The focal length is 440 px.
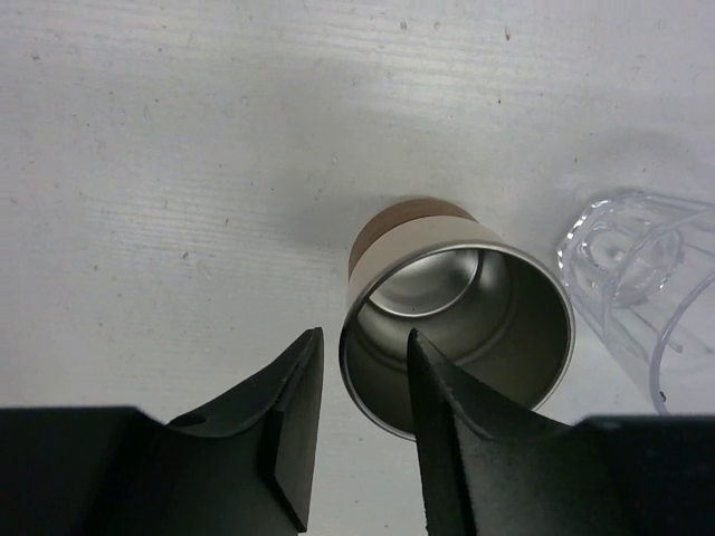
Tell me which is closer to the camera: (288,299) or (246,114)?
(246,114)

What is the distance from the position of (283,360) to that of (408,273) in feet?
0.386

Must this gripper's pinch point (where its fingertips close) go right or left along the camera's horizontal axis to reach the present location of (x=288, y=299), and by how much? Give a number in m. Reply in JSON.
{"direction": "left", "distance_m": 0.038}

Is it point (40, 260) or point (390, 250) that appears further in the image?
point (40, 260)

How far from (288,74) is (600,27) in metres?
0.132

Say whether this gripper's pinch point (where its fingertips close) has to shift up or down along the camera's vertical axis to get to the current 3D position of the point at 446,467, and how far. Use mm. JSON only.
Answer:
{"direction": "down", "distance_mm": 18}

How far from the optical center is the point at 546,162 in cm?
20.3

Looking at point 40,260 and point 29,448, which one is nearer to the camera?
point 29,448

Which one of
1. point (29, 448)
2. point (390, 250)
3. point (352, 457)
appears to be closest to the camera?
point (29, 448)

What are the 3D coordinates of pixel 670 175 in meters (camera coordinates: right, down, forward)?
(0.147, -0.048, 0.209)

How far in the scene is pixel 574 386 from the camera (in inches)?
10.06

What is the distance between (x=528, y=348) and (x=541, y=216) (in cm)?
7.8

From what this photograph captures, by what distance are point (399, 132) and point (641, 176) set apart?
0.392 feet

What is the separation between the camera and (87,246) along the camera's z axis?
0.677 feet

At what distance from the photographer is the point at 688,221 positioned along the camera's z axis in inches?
8.60

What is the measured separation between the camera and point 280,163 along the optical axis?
197 mm

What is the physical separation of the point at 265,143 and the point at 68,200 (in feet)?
0.309

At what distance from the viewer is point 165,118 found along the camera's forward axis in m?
0.187

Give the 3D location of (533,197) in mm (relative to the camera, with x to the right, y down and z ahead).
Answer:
(80, -37, 209)

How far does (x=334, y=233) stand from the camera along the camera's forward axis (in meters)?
0.211

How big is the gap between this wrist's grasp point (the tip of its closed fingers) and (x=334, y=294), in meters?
0.076

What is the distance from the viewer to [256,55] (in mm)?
179

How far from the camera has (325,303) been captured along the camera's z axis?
0.225 meters

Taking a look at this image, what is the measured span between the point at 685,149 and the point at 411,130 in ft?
0.429

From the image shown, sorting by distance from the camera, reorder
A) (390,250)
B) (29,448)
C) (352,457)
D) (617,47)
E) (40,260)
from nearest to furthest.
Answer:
(29,448)
(390,250)
(617,47)
(40,260)
(352,457)

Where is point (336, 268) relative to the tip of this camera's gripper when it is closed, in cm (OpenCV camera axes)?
(-1.3, -2.1, 6.9)

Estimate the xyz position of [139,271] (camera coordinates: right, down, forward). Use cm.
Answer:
(-11.1, -0.1, 21.3)
